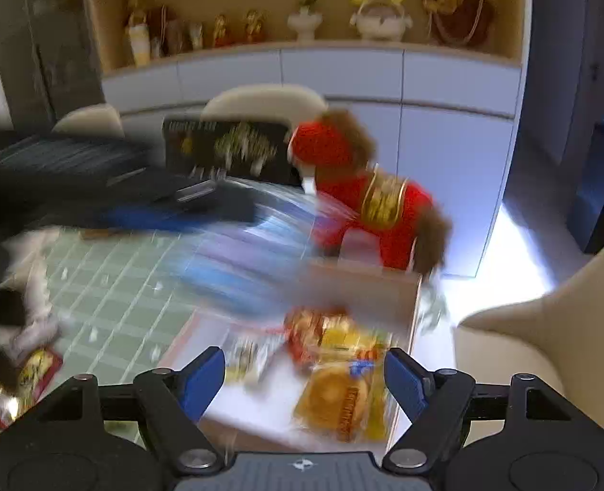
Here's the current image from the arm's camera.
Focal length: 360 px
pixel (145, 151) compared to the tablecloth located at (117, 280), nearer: Pixel (145, 151)
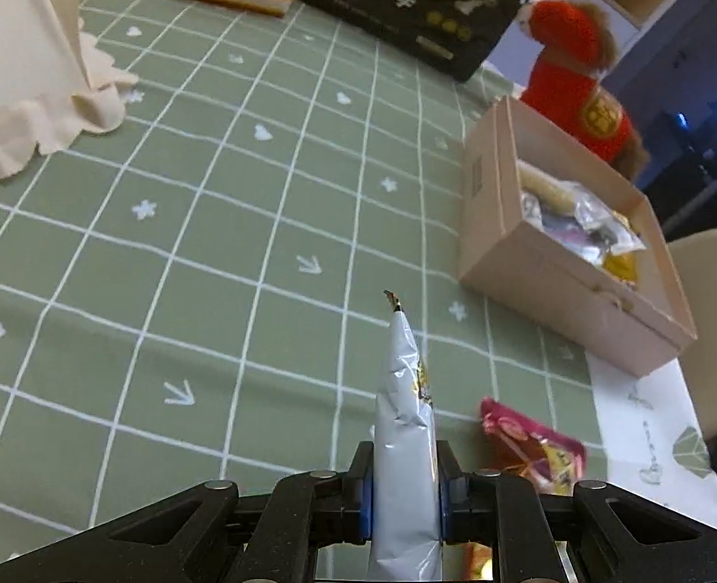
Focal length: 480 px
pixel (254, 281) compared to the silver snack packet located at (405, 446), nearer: The silver snack packet located at (405, 446)
